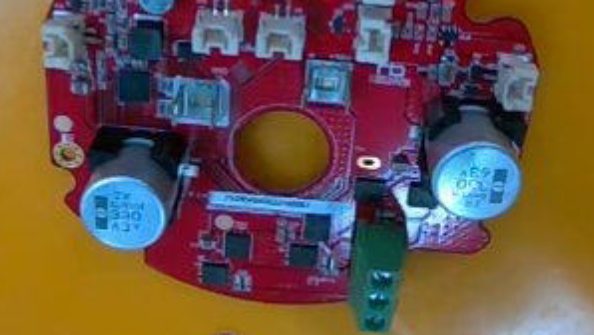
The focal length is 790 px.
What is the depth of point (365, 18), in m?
0.134
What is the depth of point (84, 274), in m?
0.169
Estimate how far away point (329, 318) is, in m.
0.170
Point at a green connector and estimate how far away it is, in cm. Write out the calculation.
Pixel: (375, 258)
Endpoints: (369, 332), (383, 221)
Span in pixels = sqrt((383 - 369)^2 + (332 - 221)^2) = 112 px
True span: about 2.1 cm
Depth = focal length * true span / span in pixels = 790 * 2.1 / 112 = 14.8 cm
